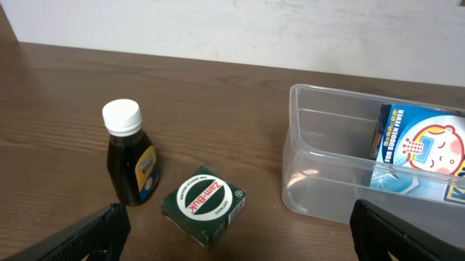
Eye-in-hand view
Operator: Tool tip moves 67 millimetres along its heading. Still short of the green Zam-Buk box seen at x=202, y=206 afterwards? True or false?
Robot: true
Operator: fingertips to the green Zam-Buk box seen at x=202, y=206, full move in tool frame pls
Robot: The TCP reaches the green Zam-Buk box seen at x=202, y=206 after a tool-frame translation of 31 millimetres to the left, 95 millimetres down and 104 millimetres forward.
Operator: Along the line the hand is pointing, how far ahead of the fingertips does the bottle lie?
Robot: Moving straight along its axis, the tool tip reaches the level of the bottle after 112 millimetres.
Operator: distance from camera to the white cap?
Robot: The white cap appears at a camera distance of 200 millimetres.
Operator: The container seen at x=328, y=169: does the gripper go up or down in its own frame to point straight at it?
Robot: In the gripper frame, pointing straight at the container seen at x=328, y=169 requires the gripper to move down.
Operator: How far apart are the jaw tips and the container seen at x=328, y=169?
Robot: The separation between the fingertips and the container seen at x=328, y=169 measures 134 millimetres.
